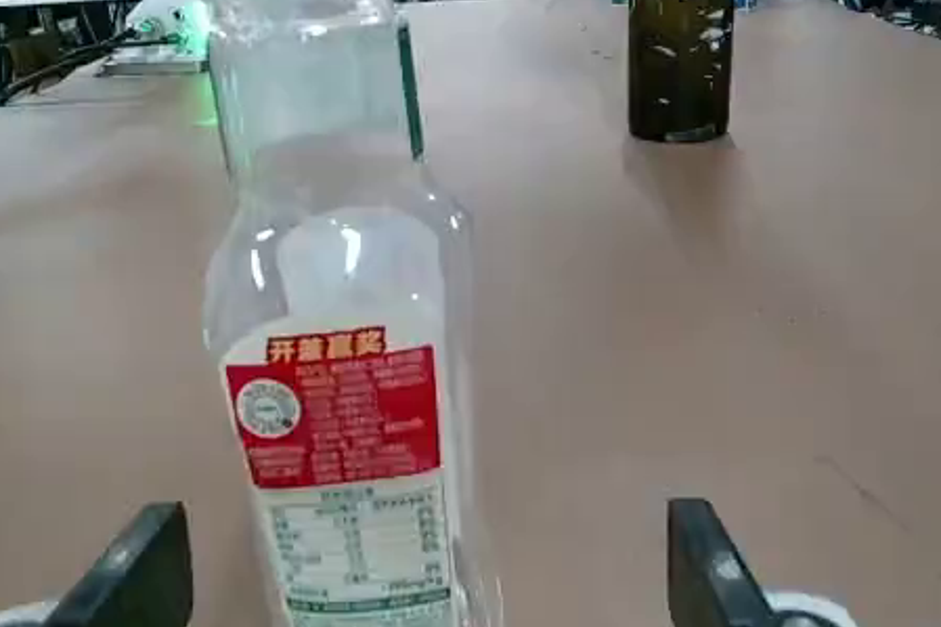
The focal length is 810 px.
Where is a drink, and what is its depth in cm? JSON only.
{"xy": [336, 315], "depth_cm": 15.5}
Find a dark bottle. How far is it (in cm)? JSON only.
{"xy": [680, 28], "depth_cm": 64.5}
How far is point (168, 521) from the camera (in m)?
0.132
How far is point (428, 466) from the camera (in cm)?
16.9
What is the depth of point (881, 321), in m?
0.384
